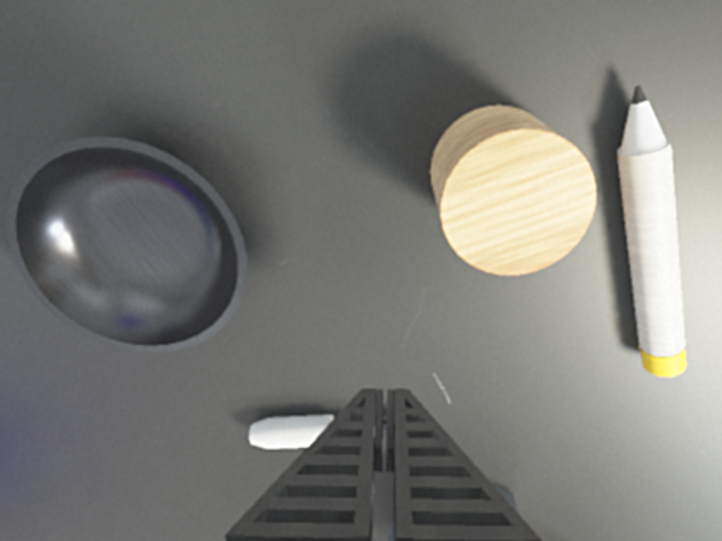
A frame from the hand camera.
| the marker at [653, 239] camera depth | 16.8 centimeters |
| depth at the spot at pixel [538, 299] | 19.8 centimeters |
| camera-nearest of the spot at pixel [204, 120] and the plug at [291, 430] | the spot at pixel [204, 120] |
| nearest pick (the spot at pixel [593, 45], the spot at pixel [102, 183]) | the spot at pixel [593, 45] |
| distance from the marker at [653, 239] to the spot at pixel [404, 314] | 9.2 centimeters |
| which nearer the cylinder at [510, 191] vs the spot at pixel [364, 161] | the cylinder at [510, 191] |
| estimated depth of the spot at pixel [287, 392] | 22.4 centimeters |
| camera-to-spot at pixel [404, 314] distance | 20.4 centimeters |
